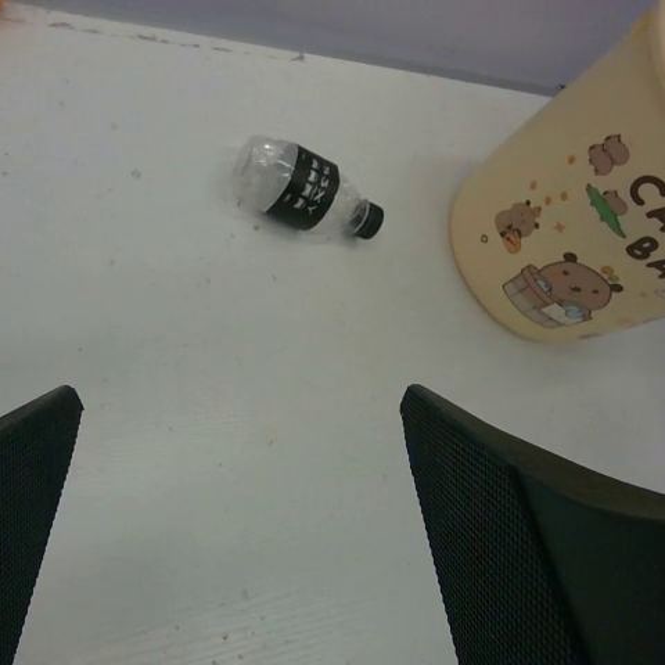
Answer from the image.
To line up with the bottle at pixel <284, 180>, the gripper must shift right.
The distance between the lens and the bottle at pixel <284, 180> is 43 centimeters.
